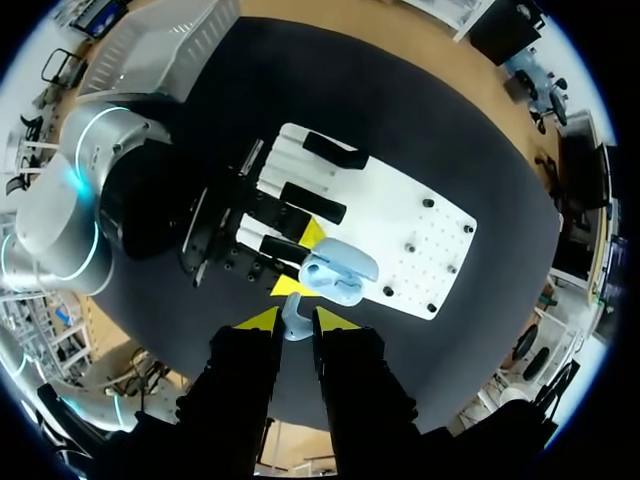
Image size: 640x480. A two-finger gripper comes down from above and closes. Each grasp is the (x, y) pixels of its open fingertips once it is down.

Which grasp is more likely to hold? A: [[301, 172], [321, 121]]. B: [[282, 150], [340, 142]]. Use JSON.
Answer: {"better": "A", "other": "slips"}

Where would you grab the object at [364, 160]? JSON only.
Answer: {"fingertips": [[325, 171], [340, 138]]}

